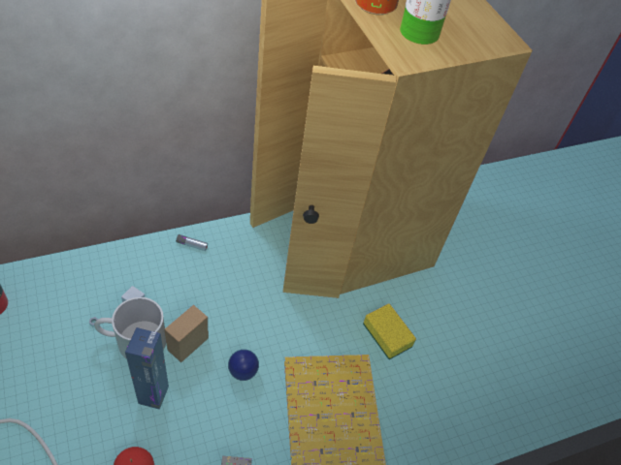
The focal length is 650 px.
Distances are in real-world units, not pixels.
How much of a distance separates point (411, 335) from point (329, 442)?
26.4 cm

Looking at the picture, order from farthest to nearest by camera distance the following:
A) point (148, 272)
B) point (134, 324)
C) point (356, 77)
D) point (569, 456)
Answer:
point (148, 272), point (134, 324), point (356, 77), point (569, 456)

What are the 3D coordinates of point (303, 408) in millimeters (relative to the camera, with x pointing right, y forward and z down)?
(-13, 1146, 313)

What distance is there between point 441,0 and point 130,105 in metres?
0.817

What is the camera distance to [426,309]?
4.343 feet

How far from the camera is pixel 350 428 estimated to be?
113.2cm

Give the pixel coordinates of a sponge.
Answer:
(389, 331)

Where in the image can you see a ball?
(244, 364)

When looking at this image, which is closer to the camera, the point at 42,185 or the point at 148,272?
the point at 148,272

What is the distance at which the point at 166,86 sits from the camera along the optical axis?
4.746 ft

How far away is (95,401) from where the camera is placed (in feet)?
3.713

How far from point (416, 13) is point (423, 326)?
640mm

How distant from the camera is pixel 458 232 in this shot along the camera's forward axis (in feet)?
4.792

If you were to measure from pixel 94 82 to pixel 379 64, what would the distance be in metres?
0.633

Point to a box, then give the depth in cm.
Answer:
(147, 367), 100.7 cm

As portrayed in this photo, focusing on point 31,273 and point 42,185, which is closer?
point 31,273

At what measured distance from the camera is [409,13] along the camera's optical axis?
91.1 centimetres

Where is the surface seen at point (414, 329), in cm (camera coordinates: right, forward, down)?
(20.9, 129.1, 19.5)

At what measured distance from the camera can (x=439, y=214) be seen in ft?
4.015

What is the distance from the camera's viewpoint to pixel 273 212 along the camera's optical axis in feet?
4.600
